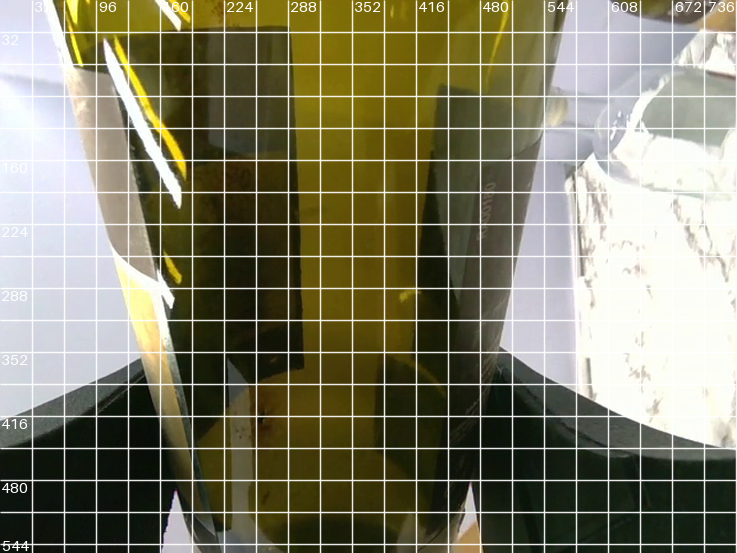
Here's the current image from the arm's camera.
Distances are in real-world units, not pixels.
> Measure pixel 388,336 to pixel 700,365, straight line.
~20.2in
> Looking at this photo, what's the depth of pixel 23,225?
~26.2in
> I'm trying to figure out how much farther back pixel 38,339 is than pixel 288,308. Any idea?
~21.4in
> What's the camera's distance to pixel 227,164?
~2.3in
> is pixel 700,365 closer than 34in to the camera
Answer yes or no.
yes
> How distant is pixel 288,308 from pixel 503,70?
~1.6in
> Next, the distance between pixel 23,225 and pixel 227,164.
~30.0in
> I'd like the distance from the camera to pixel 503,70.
~2.4in
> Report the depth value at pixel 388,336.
~2.8in
